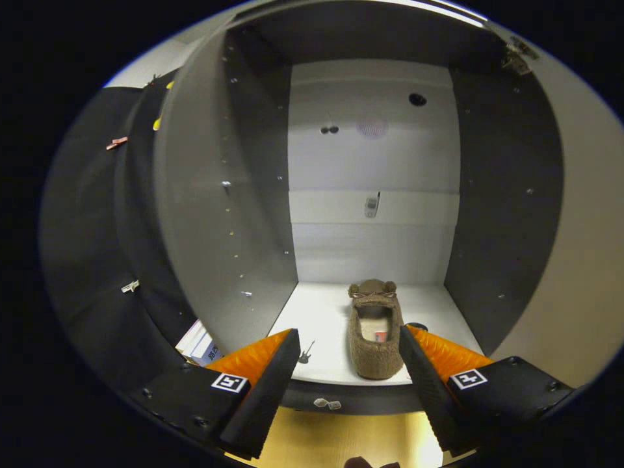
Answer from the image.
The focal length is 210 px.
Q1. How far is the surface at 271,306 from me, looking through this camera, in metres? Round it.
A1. Close to 0.35 m.

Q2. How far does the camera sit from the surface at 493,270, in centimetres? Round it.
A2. Looks like 23 cm.

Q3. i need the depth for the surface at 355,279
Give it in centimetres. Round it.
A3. It's 48 cm away.

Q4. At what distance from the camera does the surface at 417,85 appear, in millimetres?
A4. That's 311 mm.

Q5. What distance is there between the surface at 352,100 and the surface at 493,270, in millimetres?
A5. That's roughly 473 mm.

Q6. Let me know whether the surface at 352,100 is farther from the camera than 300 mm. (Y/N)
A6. Y.

